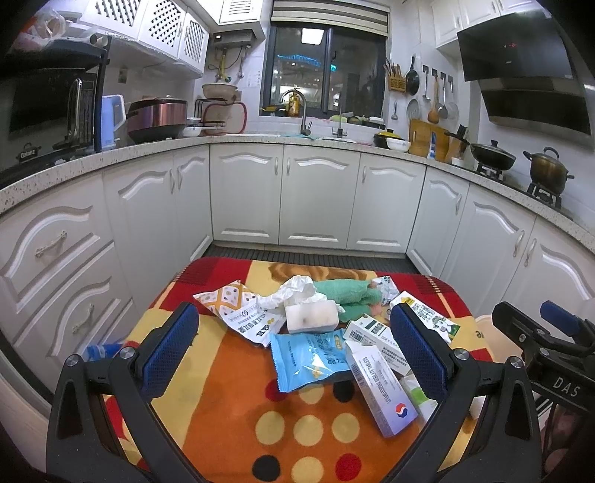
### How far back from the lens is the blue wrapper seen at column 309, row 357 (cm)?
Roughly 21.9 cm

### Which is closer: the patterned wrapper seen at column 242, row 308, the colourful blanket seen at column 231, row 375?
The colourful blanket

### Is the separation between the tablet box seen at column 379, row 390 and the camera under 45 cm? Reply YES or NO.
YES

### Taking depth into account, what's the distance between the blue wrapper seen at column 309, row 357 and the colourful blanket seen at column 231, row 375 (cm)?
Roughly 10.1 cm

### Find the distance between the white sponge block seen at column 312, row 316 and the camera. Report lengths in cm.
Roughly 23.6 cm

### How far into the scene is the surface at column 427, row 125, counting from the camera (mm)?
Roughly 1303 mm

